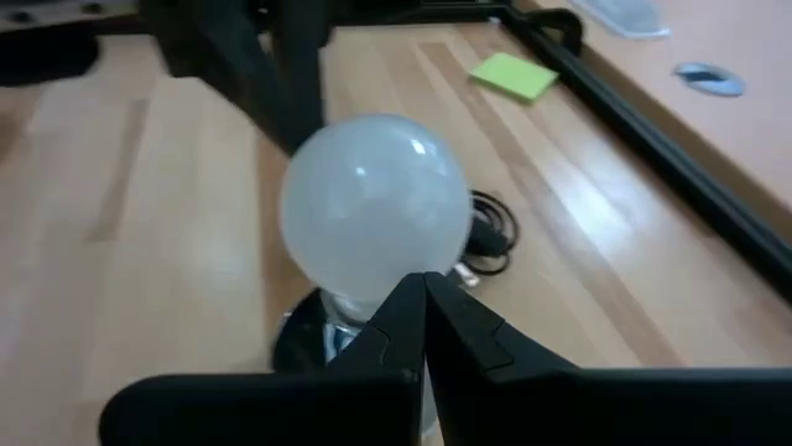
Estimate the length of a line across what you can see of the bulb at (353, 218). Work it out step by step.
Real size ≈ 5.9 cm
Endpoints: (292, 256), (453, 159)
Size in pixels = √((453 − 292)² + (256 − 159)²) = 188 px
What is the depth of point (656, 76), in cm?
46.8
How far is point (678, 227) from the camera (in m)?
0.31
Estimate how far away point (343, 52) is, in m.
0.46
